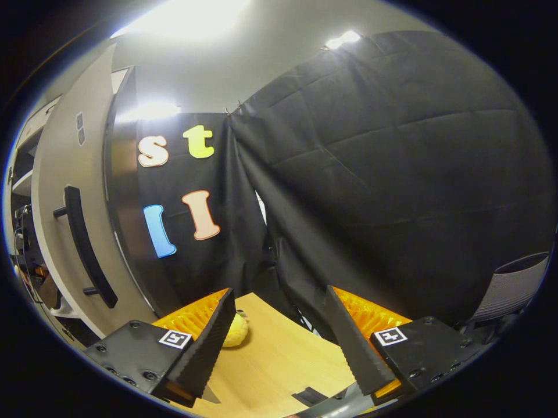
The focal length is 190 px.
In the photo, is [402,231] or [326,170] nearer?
[402,231]

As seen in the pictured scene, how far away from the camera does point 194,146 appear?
108.3 centimetres

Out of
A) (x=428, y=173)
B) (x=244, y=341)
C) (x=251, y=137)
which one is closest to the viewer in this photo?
(x=428, y=173)

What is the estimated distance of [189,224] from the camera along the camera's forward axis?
3.221 feet

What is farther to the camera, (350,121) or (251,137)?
(251,137)

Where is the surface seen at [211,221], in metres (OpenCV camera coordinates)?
(-0.414, 0.085, 1.082)

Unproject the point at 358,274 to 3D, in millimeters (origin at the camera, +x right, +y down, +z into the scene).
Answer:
(332, 308, 675)

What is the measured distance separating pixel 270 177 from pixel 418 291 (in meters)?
0.949

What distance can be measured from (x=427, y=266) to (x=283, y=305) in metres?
0.876

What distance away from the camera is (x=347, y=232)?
2.251ft

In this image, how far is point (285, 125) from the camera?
2.770 feet

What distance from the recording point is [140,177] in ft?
2.708

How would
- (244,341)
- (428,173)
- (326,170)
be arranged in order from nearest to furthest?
(428,173)
(244,341)
(326,170)

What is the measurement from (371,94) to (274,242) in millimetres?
1022

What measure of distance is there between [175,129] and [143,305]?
1192 mm

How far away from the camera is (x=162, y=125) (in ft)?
3.069

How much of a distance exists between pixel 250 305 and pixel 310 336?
0.385 meters

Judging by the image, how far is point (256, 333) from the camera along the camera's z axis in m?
0.531

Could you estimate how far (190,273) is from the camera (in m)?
0.909

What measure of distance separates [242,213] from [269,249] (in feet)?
1.005

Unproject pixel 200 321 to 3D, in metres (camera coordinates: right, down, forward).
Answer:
(-0.048, 0.078, 0.086)

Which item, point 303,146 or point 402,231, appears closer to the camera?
point 402,231

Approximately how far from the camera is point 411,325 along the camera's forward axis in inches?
2.33
